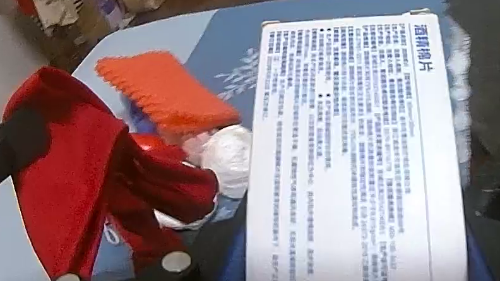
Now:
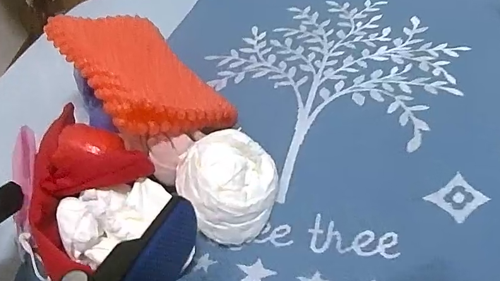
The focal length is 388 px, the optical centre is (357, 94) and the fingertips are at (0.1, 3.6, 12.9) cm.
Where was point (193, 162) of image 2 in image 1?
[211, 148]
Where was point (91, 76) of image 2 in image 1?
[139, 99]
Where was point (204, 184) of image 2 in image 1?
[219, 160]
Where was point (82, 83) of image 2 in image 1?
[129, 104]
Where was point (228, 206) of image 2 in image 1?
[234, 172]
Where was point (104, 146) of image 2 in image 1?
[152, 144]
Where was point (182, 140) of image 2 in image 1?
[204, 135]
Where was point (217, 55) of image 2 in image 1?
[223, 73]
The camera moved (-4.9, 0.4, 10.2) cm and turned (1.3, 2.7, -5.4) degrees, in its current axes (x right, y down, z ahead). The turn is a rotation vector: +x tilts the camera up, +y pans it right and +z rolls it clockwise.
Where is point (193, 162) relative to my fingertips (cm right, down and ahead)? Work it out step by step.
Same point in image 1: (211, 148)
Lens distortion: noticeable, but triangulation still works here
Without the rotation = (211, 148) rotated by (-1.3, -2.7, 5.4) degrees = (184, 143)
Parallax in y = 143 - 162 = -19 px
Pixels from centre = 143 - 94 = 49 px
Depth = (focal length * move down - pixels from centre * move ahead) / parallax = (388 * 0.4 - 49 * 10.2) / (-19) = (155.2 - 499.8) / (-19) = -344.6 / (-19) = 18.1 cm
Right of the camera ~ -8.3 cm
Down from the camera ~ 3.5 cm
From the fingertips = (right, down, depth) - fingertips = (-8.3, 3.5, 18.1) - (0.1, 3.6, 12.9) = (-8.4, -0.1, 5.2) cm
Is that point where the fingertips would close? no
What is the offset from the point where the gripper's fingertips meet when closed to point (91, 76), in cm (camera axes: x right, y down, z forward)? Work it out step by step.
Same point in image 1: (139, 99)
Lens distortion: too large to triangulate
Depth by eye ~ 18.4 cm
Right of the camera ~ -15.2 cm
Down from the camera ~ -1.0 cm
From the fingertips = (right, down, depth) - fingertips = (-15.2, -1.0, 18.4) - (0.1, 3.6, 12.9) = (-15.3, -4.6, 5.5) cm
Is that point where the fingertips would close? no
